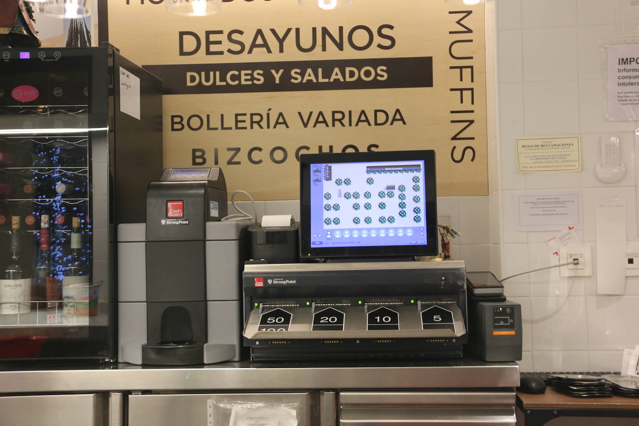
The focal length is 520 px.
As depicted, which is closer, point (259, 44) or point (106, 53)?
point (106, 53)

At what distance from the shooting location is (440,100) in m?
2.73

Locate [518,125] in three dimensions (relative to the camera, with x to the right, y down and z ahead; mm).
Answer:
(919, -404, 2396)

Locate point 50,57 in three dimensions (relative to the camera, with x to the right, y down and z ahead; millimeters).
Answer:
(-1109, -641, 2143)

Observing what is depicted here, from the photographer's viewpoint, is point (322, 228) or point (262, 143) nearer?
point (322, 228)

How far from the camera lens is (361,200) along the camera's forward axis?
82.4 inches

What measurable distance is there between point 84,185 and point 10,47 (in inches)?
26.6

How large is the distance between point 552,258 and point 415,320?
83cm

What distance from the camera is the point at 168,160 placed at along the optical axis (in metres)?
2.79

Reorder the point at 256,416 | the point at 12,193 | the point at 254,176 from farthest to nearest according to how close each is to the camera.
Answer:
the point at 254,176
the point at 12,193
the point at 256,416

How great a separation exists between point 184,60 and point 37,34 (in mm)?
801

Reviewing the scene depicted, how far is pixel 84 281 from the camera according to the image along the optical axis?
7.02 ft

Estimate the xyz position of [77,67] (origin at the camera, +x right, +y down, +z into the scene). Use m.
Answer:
(-0.99, -0.60, 2.13)

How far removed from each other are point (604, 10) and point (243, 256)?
1973 millimetres

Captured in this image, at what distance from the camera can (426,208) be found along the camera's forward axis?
2.06 m

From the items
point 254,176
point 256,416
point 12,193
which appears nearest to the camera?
point 256,416

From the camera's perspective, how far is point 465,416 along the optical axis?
1858mm

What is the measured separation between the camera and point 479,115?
8.87 feet

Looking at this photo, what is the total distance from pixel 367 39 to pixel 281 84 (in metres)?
0.52

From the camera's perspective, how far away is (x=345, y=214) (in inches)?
82.2

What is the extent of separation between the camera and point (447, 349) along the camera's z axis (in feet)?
6.41

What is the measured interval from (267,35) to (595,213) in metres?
1.85

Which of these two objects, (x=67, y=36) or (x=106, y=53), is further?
(x=67, y=36)
